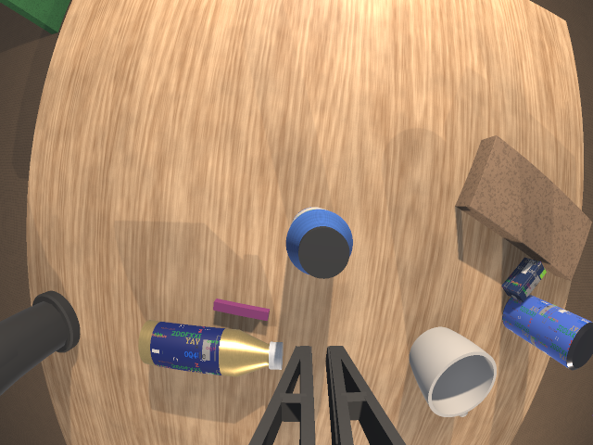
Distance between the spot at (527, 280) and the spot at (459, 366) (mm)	133
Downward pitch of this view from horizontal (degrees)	86
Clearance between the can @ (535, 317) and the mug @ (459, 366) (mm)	62
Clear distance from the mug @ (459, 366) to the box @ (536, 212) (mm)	125
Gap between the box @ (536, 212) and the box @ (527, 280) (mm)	5
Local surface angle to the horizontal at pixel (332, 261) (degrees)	0
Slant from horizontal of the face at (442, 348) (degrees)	87
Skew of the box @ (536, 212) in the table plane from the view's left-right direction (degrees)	27
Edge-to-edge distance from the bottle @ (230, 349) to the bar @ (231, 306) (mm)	15
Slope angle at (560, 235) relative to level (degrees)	0
